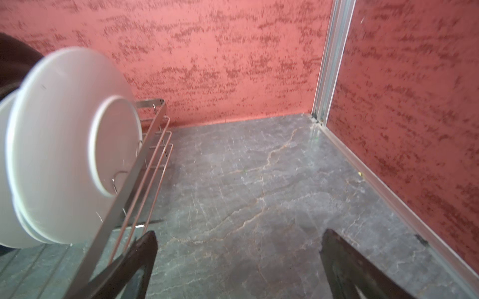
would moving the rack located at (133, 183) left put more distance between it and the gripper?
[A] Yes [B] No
[A] Yes
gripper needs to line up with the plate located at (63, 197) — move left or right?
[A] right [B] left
[B] left
